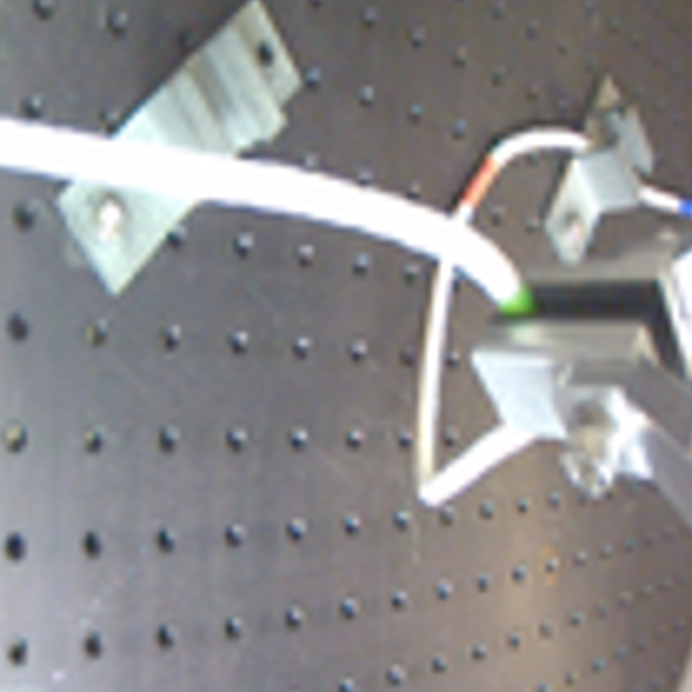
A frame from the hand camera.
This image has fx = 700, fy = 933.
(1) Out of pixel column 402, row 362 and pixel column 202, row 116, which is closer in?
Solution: Depth-wise, of pixel column 402, row 362 and pixel column 202, row 116, the nearer is pixel column 202, row 116.
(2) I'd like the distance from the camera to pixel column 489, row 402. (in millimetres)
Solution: The distance from the camera to pixel column 489, row 402 comes out to 304 mm.
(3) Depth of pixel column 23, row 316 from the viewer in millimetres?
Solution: From the viewpoint of this photo, pixel column 23, row 316 is 193 mm away.
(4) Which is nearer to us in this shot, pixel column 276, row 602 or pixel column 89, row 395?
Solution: Comparing pixel column 276, row 602 with pixel column 89, row 395, the nearer to the camera is pixel column 89, row 395.
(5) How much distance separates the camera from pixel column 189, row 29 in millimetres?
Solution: Judging by eye, pixel column 189, row 29 is 221 mm from the camera.
